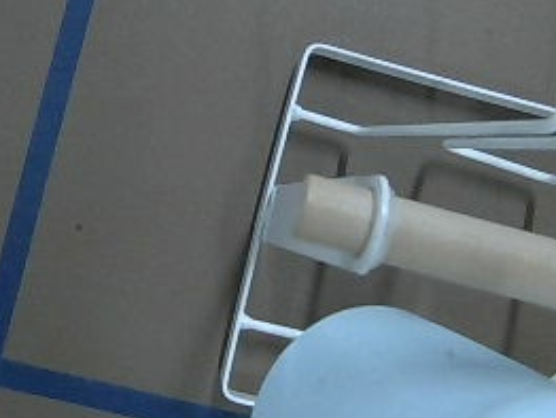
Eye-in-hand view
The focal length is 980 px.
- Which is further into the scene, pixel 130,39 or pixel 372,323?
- Pixel 130,39.
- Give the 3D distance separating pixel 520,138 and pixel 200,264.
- About 5 in.
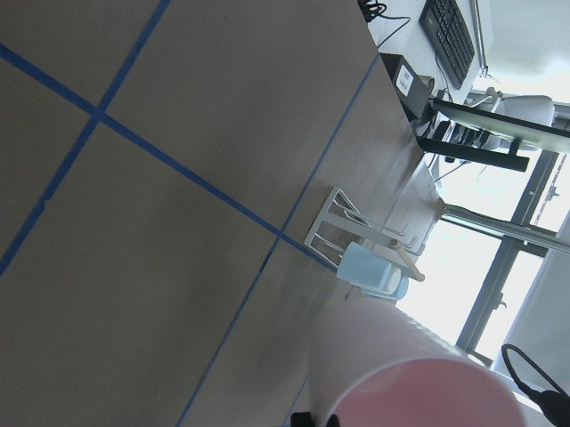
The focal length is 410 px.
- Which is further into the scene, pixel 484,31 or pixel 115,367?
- Pixel 484,31.
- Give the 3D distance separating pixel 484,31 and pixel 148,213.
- About 57 in.
